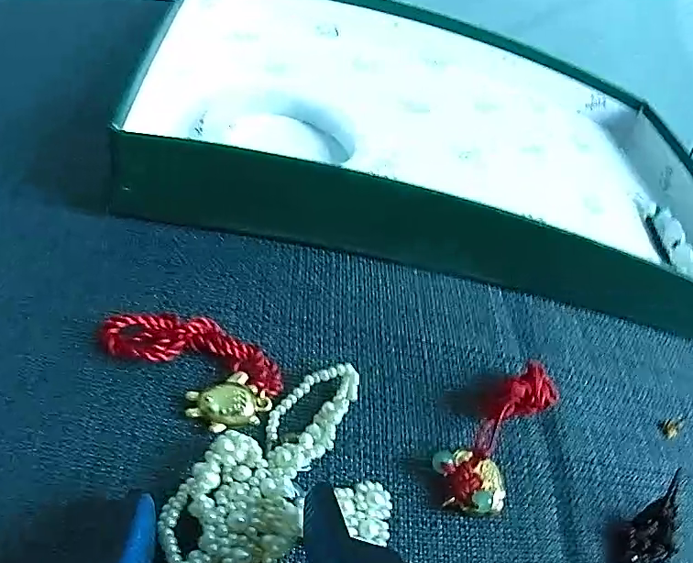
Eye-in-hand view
Which lies at the greater depth: the red knot charm located at <477, 481> or the green box located at <408, 220>?
The green box.

Which lies at the greater depth: the point at <320, 104> or the point at <510, 424>?
The point at <320, 104>.

Which lies at the greater depth: the point at <490, 524> or the point at <625, 391>?
The point at <625, 391>.

Which lies at the greater depth: the point at <662, 326> or the point at <142, 420>?
The point at <662, 326>.

Taking depth into account, what's the distance between the red knot charm located at <477, 481> and the green box located at <408, 220>, in centimeters?
8.8 cm.

What's the straight distance from the point at <665, 285> over to the point at <142, 420>, in centimeters?
21.0 cm.

Is the point at <665, 285> at less than 11 cm from the camera?
Nope.

Please determine how far apart the point at <320, 104> and the point at <625, 391> are. Use centimeters.
19.0 cm.

